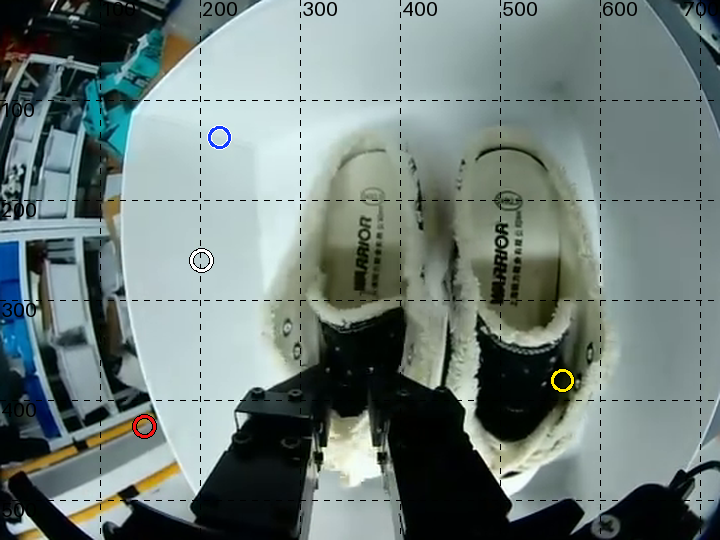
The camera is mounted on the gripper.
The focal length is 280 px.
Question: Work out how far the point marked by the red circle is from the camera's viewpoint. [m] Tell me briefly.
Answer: Estimated at 1.144m.

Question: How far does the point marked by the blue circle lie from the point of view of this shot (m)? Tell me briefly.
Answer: Roughly 0.203m.

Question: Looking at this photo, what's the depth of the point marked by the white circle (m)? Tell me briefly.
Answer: Depth: 0.189m.

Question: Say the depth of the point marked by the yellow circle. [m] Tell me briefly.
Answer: Estimated at 0.107m.

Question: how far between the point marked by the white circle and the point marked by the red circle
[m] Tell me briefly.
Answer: Close to 1.832m.

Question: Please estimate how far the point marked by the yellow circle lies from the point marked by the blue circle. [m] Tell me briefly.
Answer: approx 0.299m

